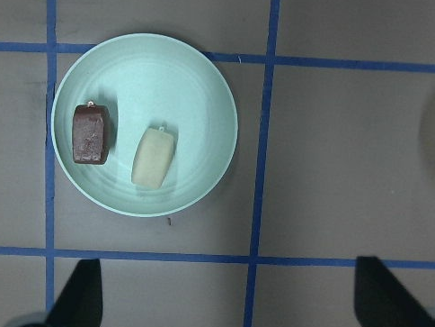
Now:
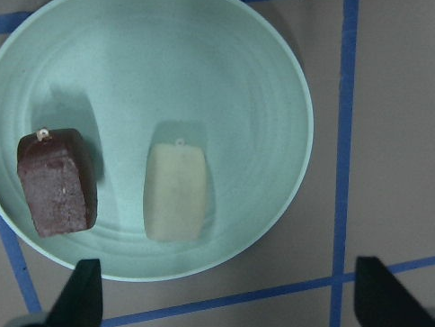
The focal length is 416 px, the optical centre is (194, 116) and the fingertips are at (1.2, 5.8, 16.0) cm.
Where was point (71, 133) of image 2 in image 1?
[104, 108]
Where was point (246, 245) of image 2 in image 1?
[189, 204]
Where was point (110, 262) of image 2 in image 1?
[106, 200]
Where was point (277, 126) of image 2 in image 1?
[219, 134]
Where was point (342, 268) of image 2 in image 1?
[257, 252]
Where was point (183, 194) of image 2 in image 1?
[156, 152]
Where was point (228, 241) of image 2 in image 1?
[180, 201]
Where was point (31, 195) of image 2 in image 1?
[75, 134]
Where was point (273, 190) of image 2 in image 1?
[211, 172]
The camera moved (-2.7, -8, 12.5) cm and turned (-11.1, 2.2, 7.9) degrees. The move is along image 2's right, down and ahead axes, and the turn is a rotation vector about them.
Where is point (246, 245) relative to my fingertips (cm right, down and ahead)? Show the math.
In image 1: (189, 204)
Lens distortion: small
Without the rotation = (189, 204) rotated by (11.1, -2.2, -7.9) degrees = (180, 123)
Parallax in y = 123 − 245 = -122 px
Pixels from centre = 123 − 116 = 7 px
Depth = (focal length × move down − pixels from centre × move ahead) ÷ parallax = (416 × (-8) − 7 × 12.5) ÷ (-122) = (-3328 − 87.5) ÷ (-122) = -3415.5 ÷ (-122) = 28.0 cm
Right of the camera = (x − centre x) × depth ÷ focal length = (246 − 194) × 28.0 ÷ 416 = 3.5 cm
Down from the camera = (y − centre y) × depth ÷ focal length = (245 − 116) × 28.0 ÷ 416 = 8.7 cm
Offset = (right, down, depth) − fingertips = (3.5, 8.7, 28.0) − (1.2, 5.8, 16.0) = (2.3, 2.9, 12.0) cm
Between the fingers? no
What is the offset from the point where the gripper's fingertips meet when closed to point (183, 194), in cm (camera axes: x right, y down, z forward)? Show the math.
In image 1: (156, 152)
Lens distortion: small
Without the rotation = (156, 152) rotated by (11.1, -2.2, -7.9) degrees = (140, 77)
Parallax in y = 77 − 194 = -117 px
Pixels from centre = 77 − 116 = -39 px
Depth = (focal length × move down − pixels from centre × move ahead) ÷ parallax = (416 × (-8) − (-39) × 12.5) ÷ (-117) = (-3328 − (-487.5)) ÷ (-117) = -2840.5 ÷ (-117) = 24.3 cm
Right of the camera = (x − centre x) × depth ÷ focal length = (183 − 194) × 24.3 ÷ 416 = -0.6 cm
Down from the camera = (y − centre y) × depth ÷ focal length = (194 − 116) × 24.3 ÷ 416 = 4.6 cm
Offset = (right, down, depth) − fingertips = (-0.6, 4.6, 24.3) − (1.2, 5.8, 16.0) = (-1.8, -1.2, 8.3) cm
Between the fingers? no
